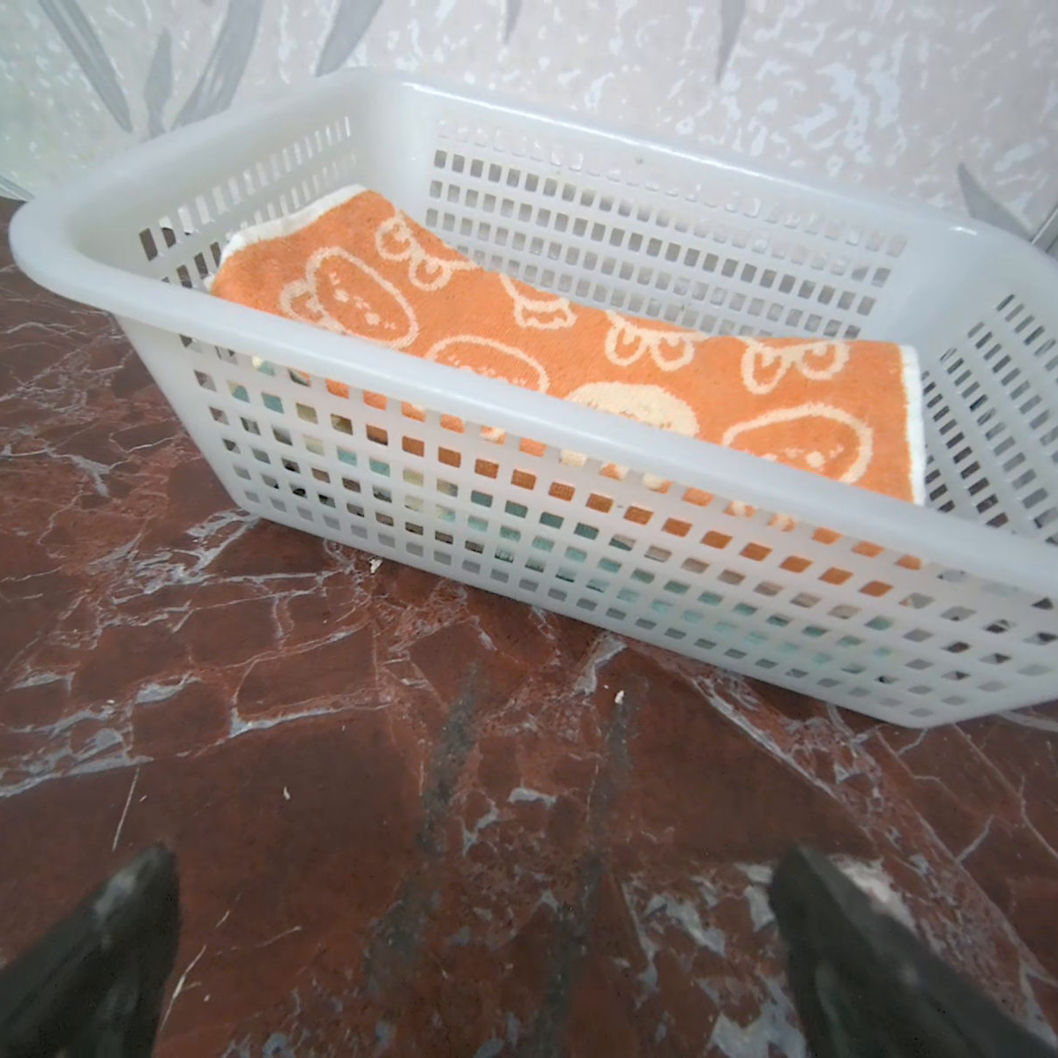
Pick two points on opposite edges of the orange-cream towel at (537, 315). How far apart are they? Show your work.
Real size ≈ 26.7 cm
Endpoints: (245, 229), (921, 428)
Size in pixels = sqrt((921 - 245)^2 + (428 - 229)^2) = 705 px
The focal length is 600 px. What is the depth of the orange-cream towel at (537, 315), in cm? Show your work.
Depth = focal length * real size / size in pixels = 600 * 26.7 / 705 = 22.7 cm
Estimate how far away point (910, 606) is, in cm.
16.2
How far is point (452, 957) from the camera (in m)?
0.15
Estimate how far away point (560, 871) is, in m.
0.17
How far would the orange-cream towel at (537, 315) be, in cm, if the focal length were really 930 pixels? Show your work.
Depth = focal length * real size / size in pixels = 930 * 26.7 / 705 = 35.2 cm
